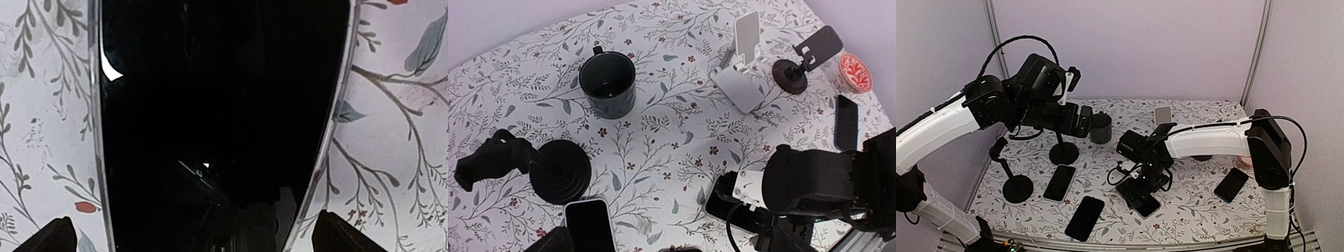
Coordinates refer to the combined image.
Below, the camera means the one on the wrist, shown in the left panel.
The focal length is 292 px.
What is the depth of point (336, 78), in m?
0.08
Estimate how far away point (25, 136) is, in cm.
10.7
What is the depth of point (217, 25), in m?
0.07
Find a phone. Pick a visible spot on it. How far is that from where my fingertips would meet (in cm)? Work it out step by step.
Where the fingertips would meet: pixel (193, 236), depth ≈ 9.3 cm
Phone: pixel (214, 114), depth ≈ 8.4 cm
Forward = object depth - fingertip depth = 8.4 - 9.3 = -0.9 cm
Right of the fingertips ≈ 0.6 cm
Down from the fingertips ≈ -4.4 cm
Straight-line distance = √(forward² + right² + down²) = √((-0.9)² + 0.6² + (-4.4)²) = 4.5 cm
